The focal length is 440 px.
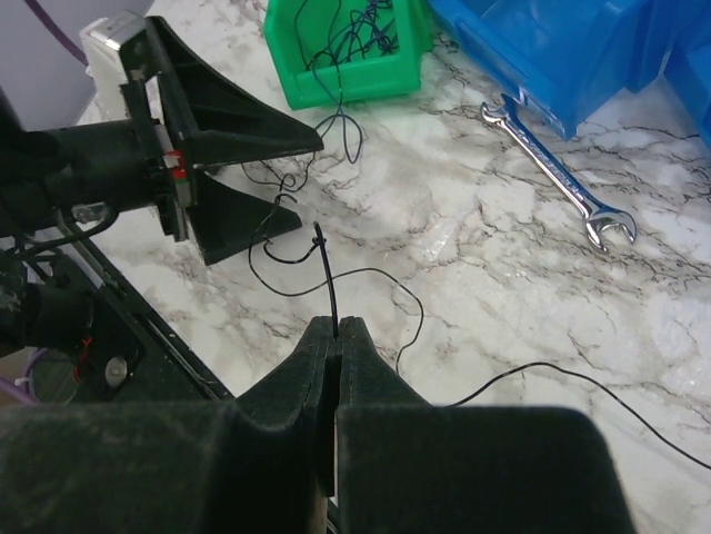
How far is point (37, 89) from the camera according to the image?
22.54 inches

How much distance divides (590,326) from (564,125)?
0.422 feet

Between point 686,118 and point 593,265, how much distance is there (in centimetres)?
11.4

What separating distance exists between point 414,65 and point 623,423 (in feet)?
0.924

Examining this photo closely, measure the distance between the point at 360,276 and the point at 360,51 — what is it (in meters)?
0.206

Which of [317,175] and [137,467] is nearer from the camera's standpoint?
[137,467]

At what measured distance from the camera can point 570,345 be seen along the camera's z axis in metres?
0.282

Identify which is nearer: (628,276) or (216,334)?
(628,276)

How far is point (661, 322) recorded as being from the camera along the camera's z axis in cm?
26.5

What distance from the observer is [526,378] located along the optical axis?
28.8 centimetres

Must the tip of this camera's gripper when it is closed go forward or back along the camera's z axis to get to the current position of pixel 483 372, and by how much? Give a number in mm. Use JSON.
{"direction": "forward", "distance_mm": 151}

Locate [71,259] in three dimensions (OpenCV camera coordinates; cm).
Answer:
(-33.8, -1.1, 50.8)

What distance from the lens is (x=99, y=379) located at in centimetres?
44.0

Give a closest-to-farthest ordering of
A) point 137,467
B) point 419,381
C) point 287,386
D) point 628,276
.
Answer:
point 137,467
point 287,386
point 628,276
point 419,381

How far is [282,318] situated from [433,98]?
0.739ft

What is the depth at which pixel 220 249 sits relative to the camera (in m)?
0.326

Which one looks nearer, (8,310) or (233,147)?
(233,147)

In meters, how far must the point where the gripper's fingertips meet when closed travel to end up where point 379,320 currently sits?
0.192

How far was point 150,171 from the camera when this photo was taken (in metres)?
0.246

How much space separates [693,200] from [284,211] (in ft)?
0.927

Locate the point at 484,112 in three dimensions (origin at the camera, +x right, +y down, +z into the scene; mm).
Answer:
(99, -122, 340)

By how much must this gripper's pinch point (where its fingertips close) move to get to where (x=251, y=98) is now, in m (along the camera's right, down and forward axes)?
(-0.059, -0.123, 0.115)

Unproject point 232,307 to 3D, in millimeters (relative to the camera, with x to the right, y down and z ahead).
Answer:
(-115, 35, 399)

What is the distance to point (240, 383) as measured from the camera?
377mm

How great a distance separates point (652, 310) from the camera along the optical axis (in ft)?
0.879

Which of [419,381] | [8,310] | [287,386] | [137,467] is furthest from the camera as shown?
[8,310]

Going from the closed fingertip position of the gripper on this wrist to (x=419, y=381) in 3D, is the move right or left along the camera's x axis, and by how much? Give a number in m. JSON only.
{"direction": "right", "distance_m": 0.050}
